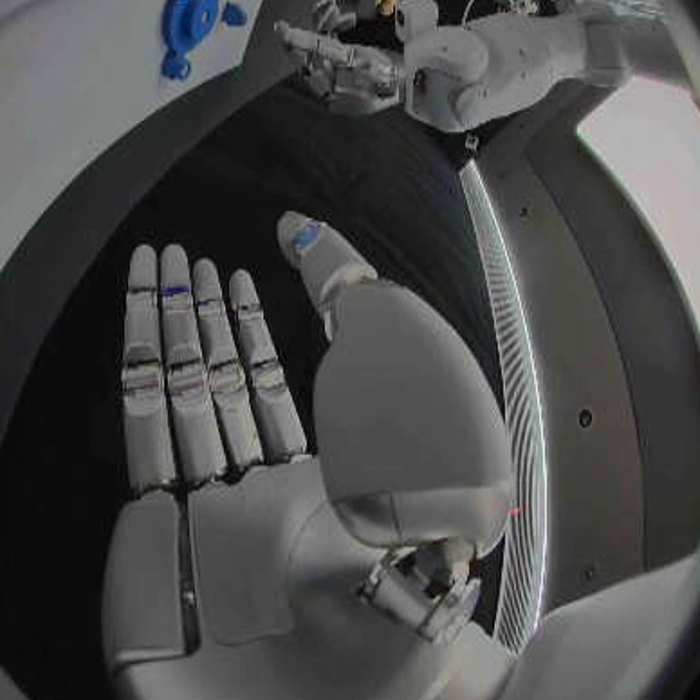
pixel (432, 210) depth (from camera) (metres) ... 1.44
pixel (141, 125) depth (from camera) (metres) ... 0.13
pixel (390, 262) depth (from camera) (metres) ... 0.99
pixel (294, 190) depth (from camera) (metres) ... 0.77
pixel (385, 159) depth (from camera) (metres) ... 1.27
pixel (506, 165) depth (from camera) (metres) ... 1.81
